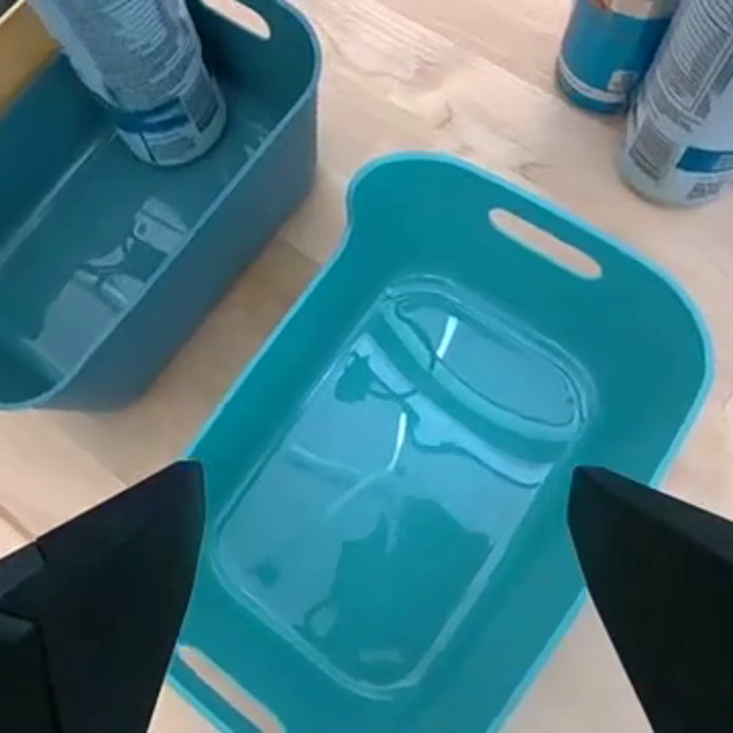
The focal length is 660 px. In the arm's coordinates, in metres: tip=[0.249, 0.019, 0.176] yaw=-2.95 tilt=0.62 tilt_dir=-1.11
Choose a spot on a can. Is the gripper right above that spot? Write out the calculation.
Can: at (139, 80)
Going straight down, the gripper lands at: (432, 513)
Gap right in the picture ≈ -0.112 m
Gap up in the picture ≈ 0.174 m
Picture right, in the arm's axes = (cos(yaw), sin(yaw)) = (cos(-2.95), sin(-2.95)) = (-0.982, -0.190)
Picture up, in the arm's axes = (-sin(yaw), cos(yaw)) = (0.190, -0.982)
Move = gap right × picture right + gap up × picture up = -0.112 × (-0.982, -0.190) + 0.174 × (0.190, -0.982) = (0.143, -0.150) m
Goal = tip + move = (0.249, 0.019) + (0.143, -0.150) = (0.392, -0.131) m
Length of the move = √(0.143² + (-0.150)²) = 0.207 m
Lined up (within 0.02 m)? 0.207 ≥ 0.02, so no
